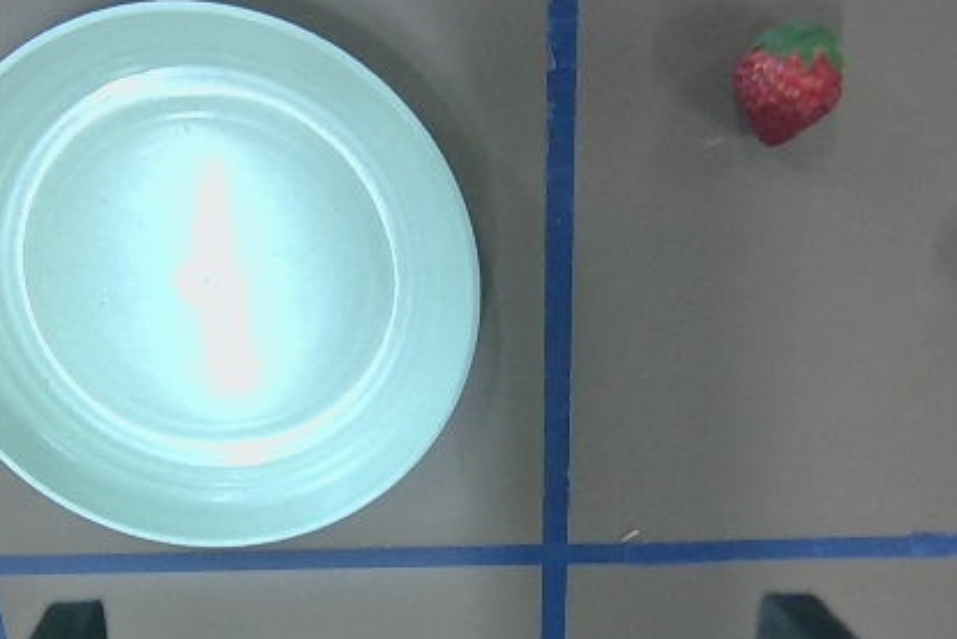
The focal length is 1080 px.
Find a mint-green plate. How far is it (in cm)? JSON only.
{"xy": [199, 261], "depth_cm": 38.4}
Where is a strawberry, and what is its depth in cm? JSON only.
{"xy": [787, 77], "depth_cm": 32.9}
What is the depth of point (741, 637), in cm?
44.1
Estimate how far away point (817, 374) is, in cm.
39.5
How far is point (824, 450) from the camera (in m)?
0.406
